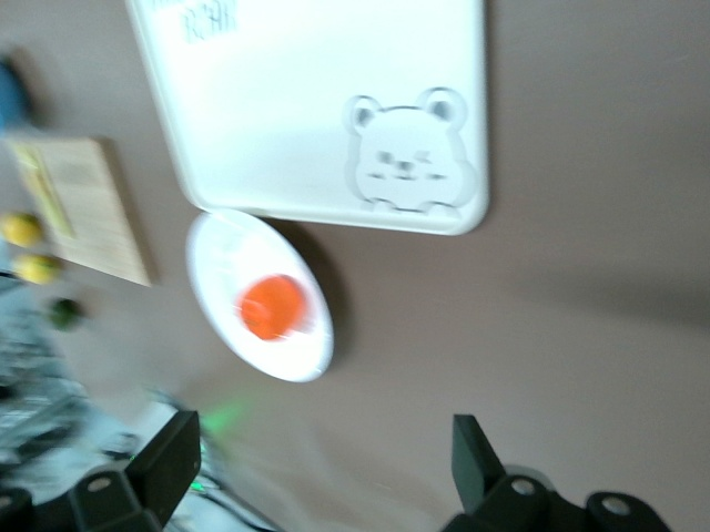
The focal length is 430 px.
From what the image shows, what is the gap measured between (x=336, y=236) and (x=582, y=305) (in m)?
0.23

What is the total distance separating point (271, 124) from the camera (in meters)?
0.41

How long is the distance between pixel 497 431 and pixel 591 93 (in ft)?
1.00

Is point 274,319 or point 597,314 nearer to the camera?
point 597,314

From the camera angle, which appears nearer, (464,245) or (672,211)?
(672,211)

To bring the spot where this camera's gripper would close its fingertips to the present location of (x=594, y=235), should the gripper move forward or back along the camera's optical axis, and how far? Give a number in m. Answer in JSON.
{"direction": "forward", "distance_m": 0.128}

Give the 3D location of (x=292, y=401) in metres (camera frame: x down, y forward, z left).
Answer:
(0.189, 0.603, 0.092)

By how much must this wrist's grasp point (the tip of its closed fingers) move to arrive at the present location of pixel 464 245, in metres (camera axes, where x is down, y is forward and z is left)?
(-0.078, 0.188, -0.098)

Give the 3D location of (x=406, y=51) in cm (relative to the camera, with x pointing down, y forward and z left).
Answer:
(-15.7, 30.9, -3.5)

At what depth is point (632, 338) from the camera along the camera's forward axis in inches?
11.99

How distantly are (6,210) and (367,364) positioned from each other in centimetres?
95.9

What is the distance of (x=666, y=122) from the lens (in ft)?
0.81

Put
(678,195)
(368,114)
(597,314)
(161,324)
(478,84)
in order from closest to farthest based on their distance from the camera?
(678,195) → (478,84) → (597,314) → (368,114) → (161,324)

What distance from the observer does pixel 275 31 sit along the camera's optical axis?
36.8cm

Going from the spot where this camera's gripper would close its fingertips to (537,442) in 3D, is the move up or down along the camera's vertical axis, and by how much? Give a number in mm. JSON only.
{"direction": "down", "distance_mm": 101}

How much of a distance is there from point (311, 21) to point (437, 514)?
0.55m

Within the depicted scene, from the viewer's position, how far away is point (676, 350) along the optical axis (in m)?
0.29

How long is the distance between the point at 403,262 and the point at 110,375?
3.166 feet

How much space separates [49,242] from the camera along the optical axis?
88.9cm

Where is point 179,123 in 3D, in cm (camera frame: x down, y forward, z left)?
(-16.7, 49.4, 20.7)

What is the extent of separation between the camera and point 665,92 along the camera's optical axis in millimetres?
240

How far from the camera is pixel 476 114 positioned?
299mm

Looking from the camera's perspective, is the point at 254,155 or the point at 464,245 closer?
the point at 464,245

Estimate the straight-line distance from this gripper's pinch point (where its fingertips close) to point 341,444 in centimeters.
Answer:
45.0

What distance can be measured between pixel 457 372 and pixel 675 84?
0.28 metres

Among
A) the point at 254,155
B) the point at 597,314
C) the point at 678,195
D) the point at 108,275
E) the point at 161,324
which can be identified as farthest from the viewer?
the point at 108,275

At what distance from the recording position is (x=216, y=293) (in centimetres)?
55.2
